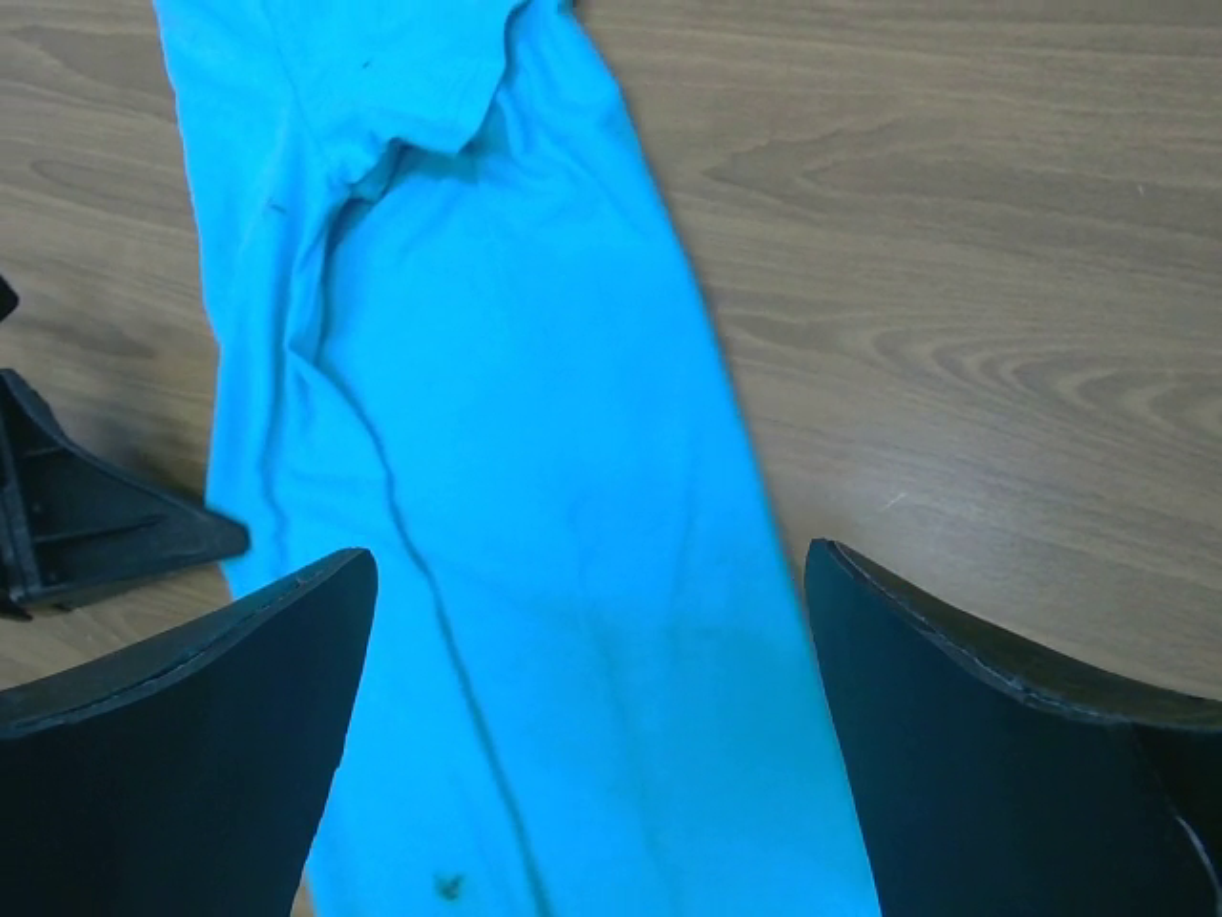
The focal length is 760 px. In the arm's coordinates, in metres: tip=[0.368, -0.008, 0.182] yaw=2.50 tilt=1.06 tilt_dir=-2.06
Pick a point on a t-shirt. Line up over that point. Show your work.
T-shirt: at (472, 386)
Where the gripper would land: (708, 575)
Error right in the image ≈ -0.101 m
Error up in the image ≈ 0.083 m
Image right, in the arm's axes = (cos(yaw), sin(yaw)) = (cos(2.50), sin(2.50)) = (-0.801, 0.598)
Image up, in the arm's axes = (-sin(yaw), cos(yaw)) = (-0.598, -0.801)
Move = error right × image right + error up × image up = -0.101 × (-0.801, 0.598) + 0.083 × (-0.598, -0.801) = (0.031, -0.127) m
Goal = tip + move = (0.368, -0.008) + (0.031, -0.127) = (0.399, -0.135) m
Distance to move = √(0.031² + (-0.127)²) = 0.131 m
Lined up already (within 0.02 m)? 0.131 ≥ 0.02, so no
